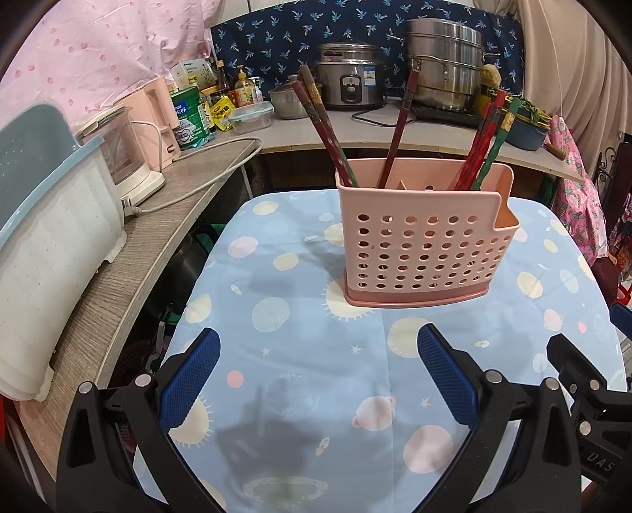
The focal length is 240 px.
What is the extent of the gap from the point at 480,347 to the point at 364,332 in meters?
0.133

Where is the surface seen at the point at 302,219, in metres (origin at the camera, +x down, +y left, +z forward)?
(-0.060, 0.024, 0.392)

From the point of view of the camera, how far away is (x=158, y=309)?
471mm

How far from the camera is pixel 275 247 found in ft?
1.157

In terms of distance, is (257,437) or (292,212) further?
(292,212)

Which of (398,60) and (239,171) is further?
(398,60)

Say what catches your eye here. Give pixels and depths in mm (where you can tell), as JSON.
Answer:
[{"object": "pink perforated holder", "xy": [425, 233], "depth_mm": 190}, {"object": "small tabletop", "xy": [300, 394], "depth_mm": 206}, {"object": "rice cooker", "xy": [350, 79], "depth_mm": 645}, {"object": "stacked steel steamer", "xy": [442, 63]}]

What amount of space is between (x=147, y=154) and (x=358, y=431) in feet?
2.204

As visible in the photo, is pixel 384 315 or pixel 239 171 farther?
pixel 239 171

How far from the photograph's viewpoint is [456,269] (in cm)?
21.6

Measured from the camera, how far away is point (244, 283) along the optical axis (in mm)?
311

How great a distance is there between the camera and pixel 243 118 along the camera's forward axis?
0.638 meters

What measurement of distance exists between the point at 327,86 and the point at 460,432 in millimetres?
936

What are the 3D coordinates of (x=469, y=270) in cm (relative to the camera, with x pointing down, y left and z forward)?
(1.5, -15.9, 21.8)

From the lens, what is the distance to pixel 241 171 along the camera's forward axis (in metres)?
0.594

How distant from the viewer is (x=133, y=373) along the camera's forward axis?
41.0cm

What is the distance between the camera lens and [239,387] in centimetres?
21.5

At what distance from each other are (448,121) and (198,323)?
848 mm
